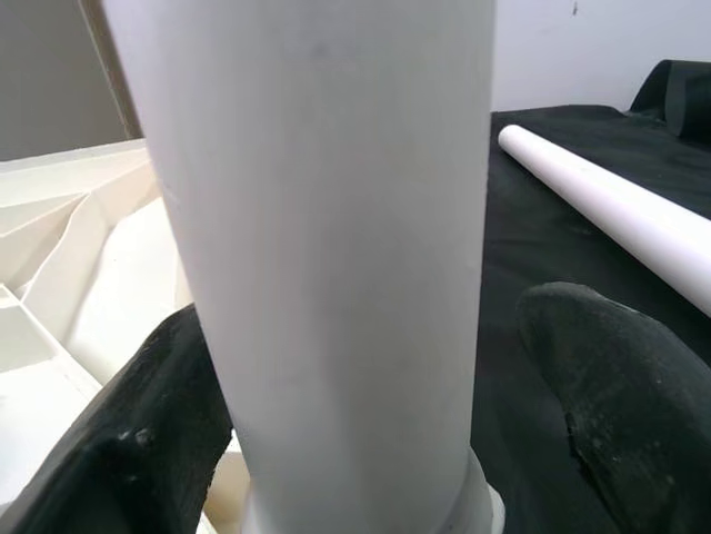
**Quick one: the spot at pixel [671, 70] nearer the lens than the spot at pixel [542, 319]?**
nope

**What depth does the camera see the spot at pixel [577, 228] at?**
12.0 inches

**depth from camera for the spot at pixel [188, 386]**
2.6 inches

